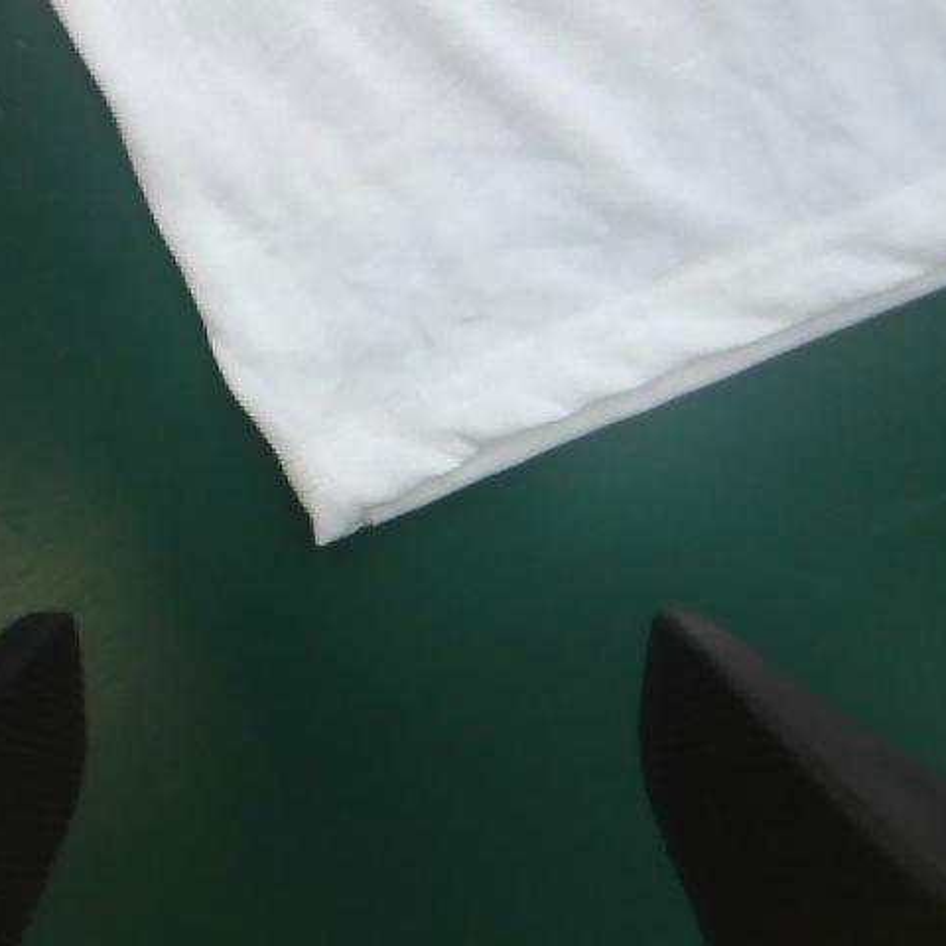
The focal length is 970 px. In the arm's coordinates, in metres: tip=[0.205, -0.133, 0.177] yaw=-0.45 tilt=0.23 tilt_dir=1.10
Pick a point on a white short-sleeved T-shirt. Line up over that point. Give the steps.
White short-sleeved T-shirt: at (566, 219)
Where the gripper would land: (365, 516)
Offset right in the picture ≈ 0.045 m
Offset up in the picture ≈ 0.062 m
Picture right, in the arm's axes = (cos(yaw), sin(yaw)) = (cos(-0.45), sin(-0.45)) = (0.900, -0.435)
Picture up, in the arm's axes = (-sin(yaw), cos(yaw)) = (0.435, 0.900)
Move = offset right × picture right + offset up × picture up = 0.045 × (0.900, -0.435) + 0.062 × (0.435, 0.900) = (0.067, 0.036) m
Target = tip + move = (0.205, -0.133) + (0.067, 0.036) = (0.272, -0.097) m
Distance to move = √(0.067² + 0.036²) = 0.076 m
Already lined up (within 0.02 m)? 0.076 ≥ 0.02, so no
